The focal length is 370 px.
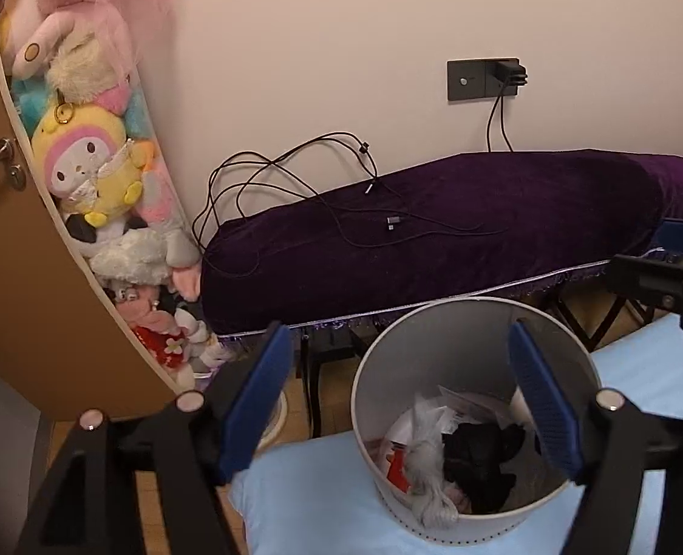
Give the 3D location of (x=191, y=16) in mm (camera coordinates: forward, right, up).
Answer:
(524, -300, 459)

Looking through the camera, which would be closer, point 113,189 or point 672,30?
point 113,189

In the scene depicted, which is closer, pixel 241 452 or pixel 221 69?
pixel 241 452

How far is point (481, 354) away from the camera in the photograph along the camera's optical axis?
1.384 feet

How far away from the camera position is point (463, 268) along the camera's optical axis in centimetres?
63.4

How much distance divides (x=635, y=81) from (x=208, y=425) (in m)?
1.14

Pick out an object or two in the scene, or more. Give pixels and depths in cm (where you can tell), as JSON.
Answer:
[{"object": "purple velvet-covered bench", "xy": [458, 232], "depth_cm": 63.5}, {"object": "round white trash bin", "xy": [397, 493]}, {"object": "light blue sheet", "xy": [337, 554]}]

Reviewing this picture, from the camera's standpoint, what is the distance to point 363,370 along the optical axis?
330 mm

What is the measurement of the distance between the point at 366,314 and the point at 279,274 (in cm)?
17.0

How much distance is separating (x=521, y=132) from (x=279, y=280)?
640 millimetres

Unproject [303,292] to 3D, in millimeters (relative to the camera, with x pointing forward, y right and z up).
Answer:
(648, -66, -27)

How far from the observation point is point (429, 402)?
497mm

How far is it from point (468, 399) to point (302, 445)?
0.28 m

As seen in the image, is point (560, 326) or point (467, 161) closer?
point (560, 326)

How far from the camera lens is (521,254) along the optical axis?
2.068 ft

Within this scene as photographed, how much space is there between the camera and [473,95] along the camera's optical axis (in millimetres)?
688

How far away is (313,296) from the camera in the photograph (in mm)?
646

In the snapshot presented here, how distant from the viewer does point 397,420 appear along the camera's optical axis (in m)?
0.52
